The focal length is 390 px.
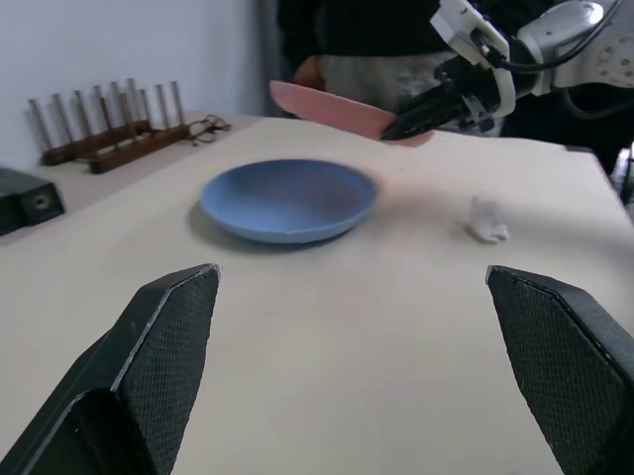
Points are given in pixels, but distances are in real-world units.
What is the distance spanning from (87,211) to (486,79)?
461 millimetres

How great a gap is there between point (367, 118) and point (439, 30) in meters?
0.103

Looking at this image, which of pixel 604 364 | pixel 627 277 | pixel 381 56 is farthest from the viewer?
pixel 381 56

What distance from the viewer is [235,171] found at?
49.6 centimetres

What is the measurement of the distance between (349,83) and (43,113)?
1.980ft

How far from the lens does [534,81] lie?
352 millimetres

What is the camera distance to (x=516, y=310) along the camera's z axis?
0.089m

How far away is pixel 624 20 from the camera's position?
0.314 meters

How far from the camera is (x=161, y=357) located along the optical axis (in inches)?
2.72

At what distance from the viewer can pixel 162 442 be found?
0.222ft

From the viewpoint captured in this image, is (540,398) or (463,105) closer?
(540,398)

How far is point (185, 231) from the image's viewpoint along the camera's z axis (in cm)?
41.3

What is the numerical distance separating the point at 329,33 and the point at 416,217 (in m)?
0.632

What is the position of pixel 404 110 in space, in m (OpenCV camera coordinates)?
(0.088, -0.130, 0.388)

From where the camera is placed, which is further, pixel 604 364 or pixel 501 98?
pixel 501 98

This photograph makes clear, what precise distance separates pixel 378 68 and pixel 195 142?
1.431 ft

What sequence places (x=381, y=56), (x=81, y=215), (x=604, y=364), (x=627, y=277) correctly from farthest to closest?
(x=381, y=56)
(x=81, y=215)
(x=627, y=277)
(x=604, y=364)

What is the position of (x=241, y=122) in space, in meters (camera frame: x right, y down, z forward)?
(-0.160, -0.249, 0.823)

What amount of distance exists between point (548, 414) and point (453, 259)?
292mm

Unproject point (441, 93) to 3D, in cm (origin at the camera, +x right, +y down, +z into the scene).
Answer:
(11.8, -13.9, 36.7)

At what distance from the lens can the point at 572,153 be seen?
0.602m

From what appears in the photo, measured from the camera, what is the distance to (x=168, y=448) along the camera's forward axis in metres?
0.070
